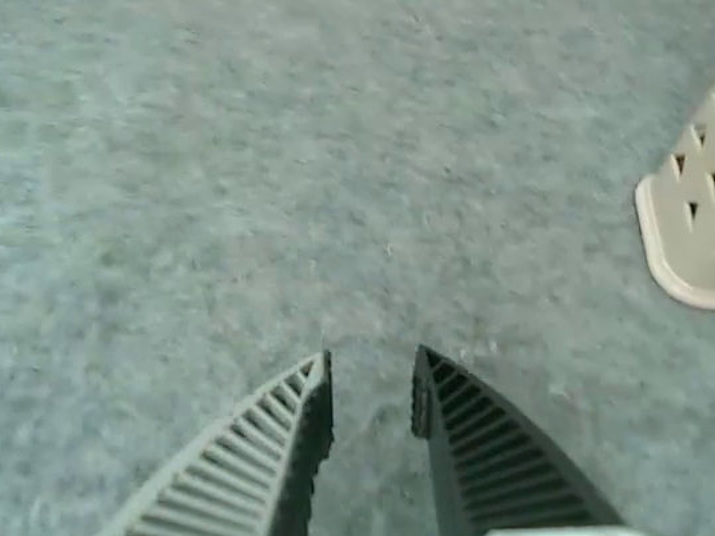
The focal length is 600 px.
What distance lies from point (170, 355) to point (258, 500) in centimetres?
12.3

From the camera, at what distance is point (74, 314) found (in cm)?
20.9

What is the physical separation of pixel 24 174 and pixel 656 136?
0.284m

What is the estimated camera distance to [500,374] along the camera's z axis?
8.12 inches

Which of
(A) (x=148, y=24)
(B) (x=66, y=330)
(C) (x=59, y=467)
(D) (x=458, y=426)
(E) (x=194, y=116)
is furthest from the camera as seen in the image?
(A) (x=148, y=24)

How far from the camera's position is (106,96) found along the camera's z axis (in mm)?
278

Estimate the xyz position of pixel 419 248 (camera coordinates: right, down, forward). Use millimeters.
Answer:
(25, -8, 238)

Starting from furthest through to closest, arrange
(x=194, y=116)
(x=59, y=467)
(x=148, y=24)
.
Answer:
(x=148, y=24), (x=194, y=116), (x=59, y=467)

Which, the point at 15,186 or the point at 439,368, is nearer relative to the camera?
the point at 439,368

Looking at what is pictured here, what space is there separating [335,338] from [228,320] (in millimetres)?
38

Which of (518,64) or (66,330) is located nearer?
(66,330)

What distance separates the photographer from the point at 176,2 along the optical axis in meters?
0.329

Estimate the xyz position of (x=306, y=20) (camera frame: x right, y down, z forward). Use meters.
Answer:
(-0.028, -0.134, 0.329)

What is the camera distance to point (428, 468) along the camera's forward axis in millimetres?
185

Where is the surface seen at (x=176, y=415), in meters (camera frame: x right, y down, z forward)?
(-0.056, 0.046, 0.190)

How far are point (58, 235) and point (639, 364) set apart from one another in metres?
0.217

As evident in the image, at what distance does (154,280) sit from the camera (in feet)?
0.720

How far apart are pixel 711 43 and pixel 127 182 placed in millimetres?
336

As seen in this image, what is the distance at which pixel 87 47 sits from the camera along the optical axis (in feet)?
0.980

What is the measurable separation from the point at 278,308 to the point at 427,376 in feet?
0.337

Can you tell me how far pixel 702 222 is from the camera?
228 millimetres

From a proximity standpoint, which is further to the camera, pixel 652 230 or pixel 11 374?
pixel 652 230

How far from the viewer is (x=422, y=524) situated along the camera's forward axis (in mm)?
175
